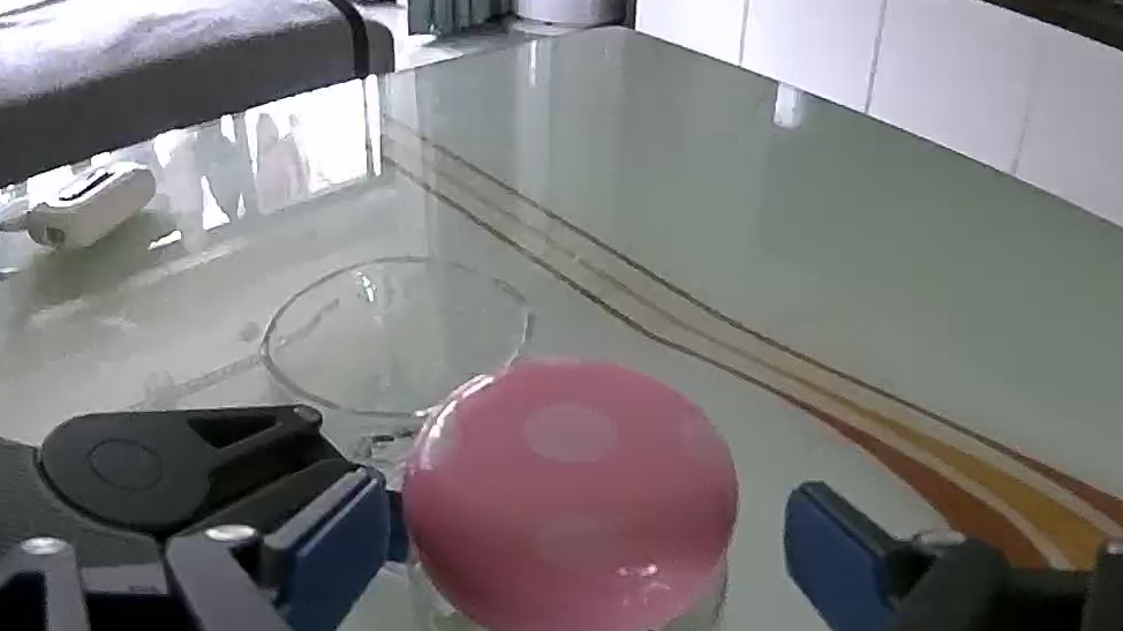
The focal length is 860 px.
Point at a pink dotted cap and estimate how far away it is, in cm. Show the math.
Location: (570, 503)
Edge pixels: (404, 502), (737, 502)
Span in the image = 737 - 404 = 333 px
Actual span ~ 5.2 cm
Depth = focal length * actual span / span in the image = 860 * 5.2 / 333 = 13.4 cm
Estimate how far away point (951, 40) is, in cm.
157.0
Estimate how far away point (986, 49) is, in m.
1.515
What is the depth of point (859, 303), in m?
0.417
